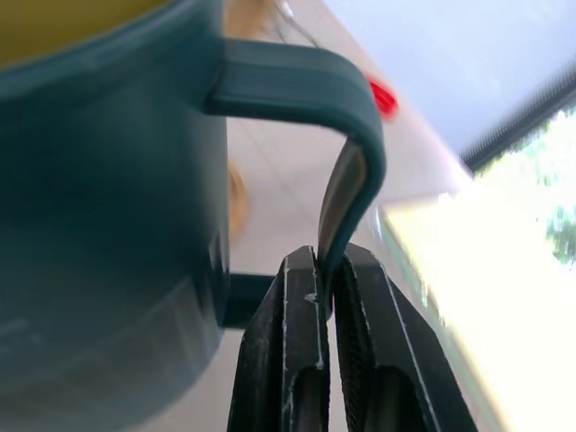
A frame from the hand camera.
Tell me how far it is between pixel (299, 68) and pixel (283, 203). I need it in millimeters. 254
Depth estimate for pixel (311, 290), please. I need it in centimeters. 7.1
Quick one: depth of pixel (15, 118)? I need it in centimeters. 6.0
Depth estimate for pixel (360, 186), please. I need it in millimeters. 67
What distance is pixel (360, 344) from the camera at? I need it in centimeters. 6.2
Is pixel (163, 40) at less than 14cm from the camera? Yes.
